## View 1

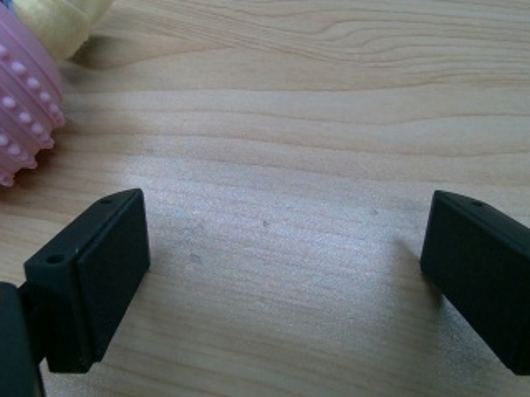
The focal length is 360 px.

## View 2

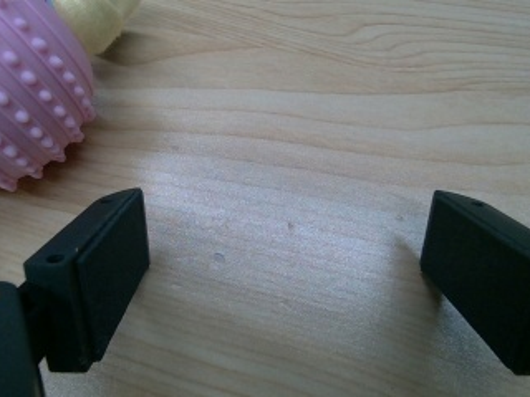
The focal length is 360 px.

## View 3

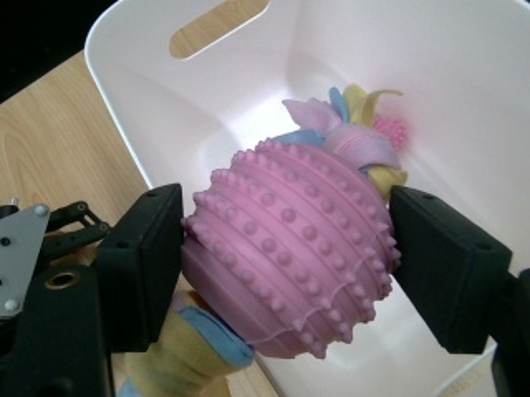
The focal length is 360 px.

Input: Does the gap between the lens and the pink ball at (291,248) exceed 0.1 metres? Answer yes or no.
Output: No
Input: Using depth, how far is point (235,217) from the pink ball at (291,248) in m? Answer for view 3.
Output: About 0.014 metres
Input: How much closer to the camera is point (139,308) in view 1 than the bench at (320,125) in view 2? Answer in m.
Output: 0.029 metres
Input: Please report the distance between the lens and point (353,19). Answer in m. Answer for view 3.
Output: About 0.261 metres
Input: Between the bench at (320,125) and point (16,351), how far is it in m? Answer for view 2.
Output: About 0.103 metres
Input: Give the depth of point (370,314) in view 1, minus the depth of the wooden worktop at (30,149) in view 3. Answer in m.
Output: -0.267 metres
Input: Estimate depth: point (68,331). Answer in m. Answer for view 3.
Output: About 0.053 metres
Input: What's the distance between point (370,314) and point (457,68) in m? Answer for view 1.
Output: About 0.101 metres
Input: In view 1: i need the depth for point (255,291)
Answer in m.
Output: About 0.097 metres
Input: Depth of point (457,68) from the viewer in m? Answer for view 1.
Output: About 0.137 metres
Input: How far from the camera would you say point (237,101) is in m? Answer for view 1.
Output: About 0.127 metres
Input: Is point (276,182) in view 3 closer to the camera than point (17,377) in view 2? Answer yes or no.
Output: No
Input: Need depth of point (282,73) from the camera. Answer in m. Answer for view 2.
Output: About 0.134 metres
